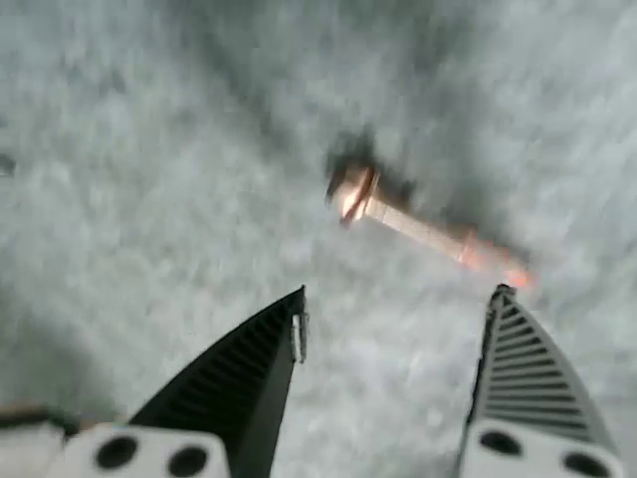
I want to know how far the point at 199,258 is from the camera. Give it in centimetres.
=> About 16.2 centimetres from the camera.
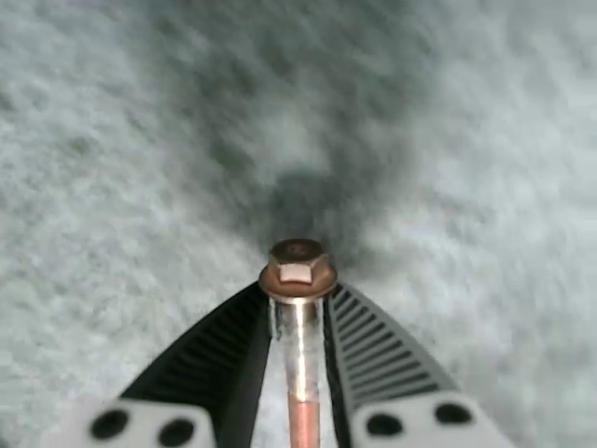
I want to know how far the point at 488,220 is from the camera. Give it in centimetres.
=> About 11.3 centimetres from the camera.
